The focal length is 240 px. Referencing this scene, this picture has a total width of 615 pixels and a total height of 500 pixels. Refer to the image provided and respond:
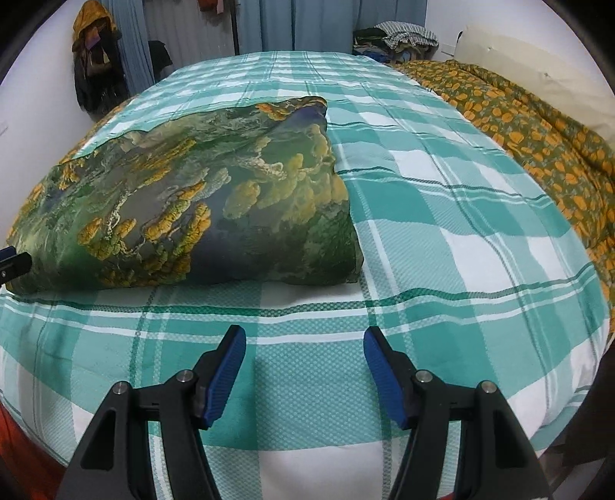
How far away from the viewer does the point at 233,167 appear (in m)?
0.164

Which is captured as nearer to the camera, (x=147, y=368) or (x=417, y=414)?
(x=417, y=414)

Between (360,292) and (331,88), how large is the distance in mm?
638

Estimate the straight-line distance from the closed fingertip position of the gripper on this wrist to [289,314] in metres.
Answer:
0.039

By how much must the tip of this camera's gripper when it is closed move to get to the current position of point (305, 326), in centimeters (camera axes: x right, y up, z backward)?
(0.0, -0.6, -3.1)

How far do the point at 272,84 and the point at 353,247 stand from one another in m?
0.661

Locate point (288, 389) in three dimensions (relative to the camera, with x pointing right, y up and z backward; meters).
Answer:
(-0.010, -0.078, -0.133)

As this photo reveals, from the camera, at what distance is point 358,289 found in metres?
0.176

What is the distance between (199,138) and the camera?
209 mm

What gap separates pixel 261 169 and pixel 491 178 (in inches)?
15.71

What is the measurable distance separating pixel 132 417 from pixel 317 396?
108mm

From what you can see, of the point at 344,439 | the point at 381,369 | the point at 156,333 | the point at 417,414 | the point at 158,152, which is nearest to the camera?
the point at 417,414

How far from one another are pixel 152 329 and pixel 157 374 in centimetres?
3.7

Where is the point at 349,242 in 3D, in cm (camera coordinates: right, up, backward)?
(3.2, 1.6, -16.2)

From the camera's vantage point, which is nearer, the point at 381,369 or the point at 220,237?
the point at 381,369

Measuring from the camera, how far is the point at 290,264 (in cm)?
15.4

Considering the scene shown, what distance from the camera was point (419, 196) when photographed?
0.246m

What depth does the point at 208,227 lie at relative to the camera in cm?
14.2

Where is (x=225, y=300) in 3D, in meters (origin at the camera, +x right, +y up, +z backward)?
(-0.059, -0.027, -0.171)

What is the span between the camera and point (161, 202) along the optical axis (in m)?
0.144

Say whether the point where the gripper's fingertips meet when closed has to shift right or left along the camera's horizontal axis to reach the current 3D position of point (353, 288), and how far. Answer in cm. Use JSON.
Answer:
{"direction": "right", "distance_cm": 3.6}

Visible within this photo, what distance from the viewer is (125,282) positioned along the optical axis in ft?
0.491

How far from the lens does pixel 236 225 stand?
0.144 metres

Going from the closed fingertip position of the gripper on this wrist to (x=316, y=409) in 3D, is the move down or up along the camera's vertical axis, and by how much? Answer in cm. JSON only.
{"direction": "down", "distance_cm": 5.2}

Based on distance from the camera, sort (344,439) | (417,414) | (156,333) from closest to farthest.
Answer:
(417,414)
(344,439)
(156,333)

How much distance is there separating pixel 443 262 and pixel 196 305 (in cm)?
21.1

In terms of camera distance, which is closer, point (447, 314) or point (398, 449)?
point (398, 449)
